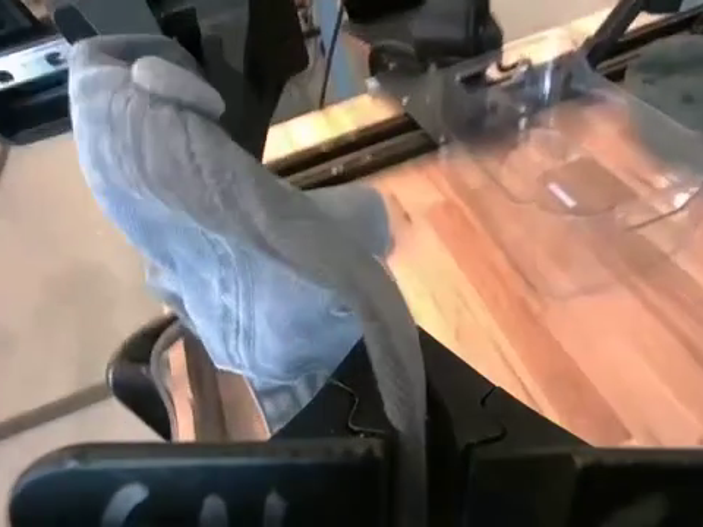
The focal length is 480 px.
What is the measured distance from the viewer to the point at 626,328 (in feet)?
1.224

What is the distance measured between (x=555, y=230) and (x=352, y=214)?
0.201 metres

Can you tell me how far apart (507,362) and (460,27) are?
341mm

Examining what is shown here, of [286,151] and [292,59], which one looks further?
[286,151]

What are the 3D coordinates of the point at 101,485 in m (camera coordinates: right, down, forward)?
(-0.018, 0.016, 0.034)

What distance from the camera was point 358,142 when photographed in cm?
61.1

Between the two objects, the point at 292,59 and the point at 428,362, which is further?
the point at 292,59

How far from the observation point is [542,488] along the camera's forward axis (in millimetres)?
41

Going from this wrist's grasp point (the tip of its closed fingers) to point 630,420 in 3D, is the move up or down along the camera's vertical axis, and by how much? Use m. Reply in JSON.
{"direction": "down", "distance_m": 0.091}

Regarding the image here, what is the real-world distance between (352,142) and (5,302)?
6.229 ft

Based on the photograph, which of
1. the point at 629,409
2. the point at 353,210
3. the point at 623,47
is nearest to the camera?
the point at 629,409

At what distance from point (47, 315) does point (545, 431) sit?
2.088 meters

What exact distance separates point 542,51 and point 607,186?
286 mm

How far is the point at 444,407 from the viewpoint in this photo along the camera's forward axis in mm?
68

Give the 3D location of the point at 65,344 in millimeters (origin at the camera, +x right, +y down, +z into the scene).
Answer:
(-999, 284, 1669)

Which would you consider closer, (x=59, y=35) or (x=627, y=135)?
(x=59, y=35)

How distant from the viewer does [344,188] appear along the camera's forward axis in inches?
20.74

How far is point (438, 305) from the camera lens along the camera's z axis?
428 mm

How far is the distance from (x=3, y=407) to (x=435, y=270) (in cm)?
167.6

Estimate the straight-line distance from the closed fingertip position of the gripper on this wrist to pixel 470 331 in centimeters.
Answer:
30.8

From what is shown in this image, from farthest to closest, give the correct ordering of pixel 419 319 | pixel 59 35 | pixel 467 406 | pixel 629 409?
pixel 419 319
pixel 629 409
pixel 59 35
pixel 467 406

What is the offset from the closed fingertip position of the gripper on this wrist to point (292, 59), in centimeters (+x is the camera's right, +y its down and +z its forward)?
(-3.6, -10.1, 7.9)

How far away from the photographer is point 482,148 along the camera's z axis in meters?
0.569

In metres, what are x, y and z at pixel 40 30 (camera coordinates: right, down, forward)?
(-0.110, -0.083, 0.170)

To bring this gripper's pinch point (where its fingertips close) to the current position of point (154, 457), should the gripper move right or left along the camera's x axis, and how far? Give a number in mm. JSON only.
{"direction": "left", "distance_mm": 27}

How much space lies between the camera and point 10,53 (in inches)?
6.75

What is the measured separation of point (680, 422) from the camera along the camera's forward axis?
12.53 inches
